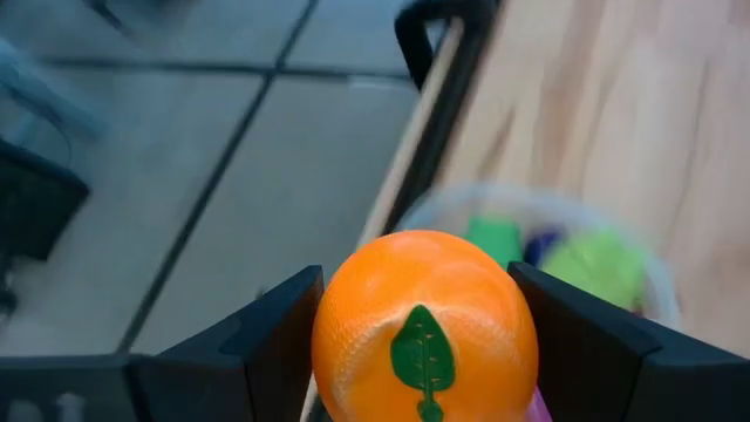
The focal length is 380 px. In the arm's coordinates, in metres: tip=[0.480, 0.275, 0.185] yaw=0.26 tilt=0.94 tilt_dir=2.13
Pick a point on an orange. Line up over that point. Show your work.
Orange: at (424, 340)
Spot straight below the gripper: (413, 281)
Gap right in the image ≈ 0.010 m
Gap up in the image ≈ -0.022 m
Image right, in the arm's axes = (cos(yaw), sin(yaw)) = (cos(0.26), sin(0.26)) = (0.966, 0.257)
Image up, in the arm's axes = (-sin(yaw), cos(yaw)) = (-0.257, 0.966)
Move = gap right * image right + gap up * image up = 0.010 * (0.966, 0.257) + (-0.022) * (-0.257, 0.966) = (0.015, -0.019) m
Goal = tip + move = (0.480, 0.275) + (0.015, -0.019) = (0.495, 0.256) m
Length of the move = sqrt(0.015^2 + (-0.019)^2) = 0.024 m
Lined up to begin with (within 0.02 m)? 0.024 >= 0.02, so no
